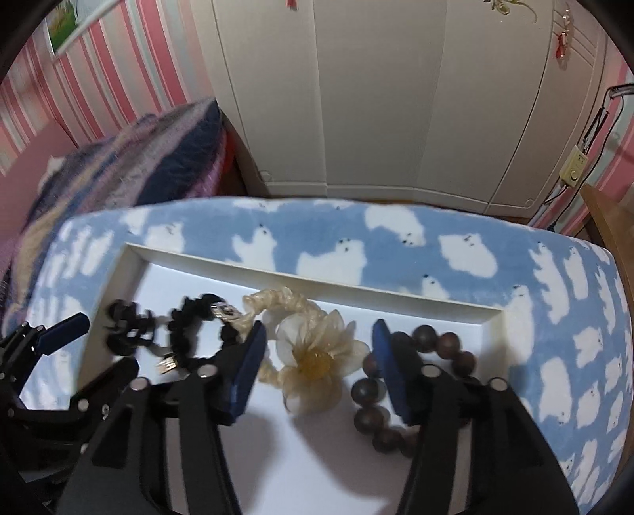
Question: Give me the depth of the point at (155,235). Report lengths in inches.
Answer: Maybe 8.8 inches.

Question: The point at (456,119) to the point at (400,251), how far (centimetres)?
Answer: Just about 81.7 centimetres.

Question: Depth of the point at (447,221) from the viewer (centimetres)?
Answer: Somewhere near 21.0 centimetres.

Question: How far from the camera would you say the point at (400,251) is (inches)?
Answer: About 7.7 inches.

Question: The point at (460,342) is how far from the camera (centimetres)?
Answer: Depth: 14.1 centimetres.

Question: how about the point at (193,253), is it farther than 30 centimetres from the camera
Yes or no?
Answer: no

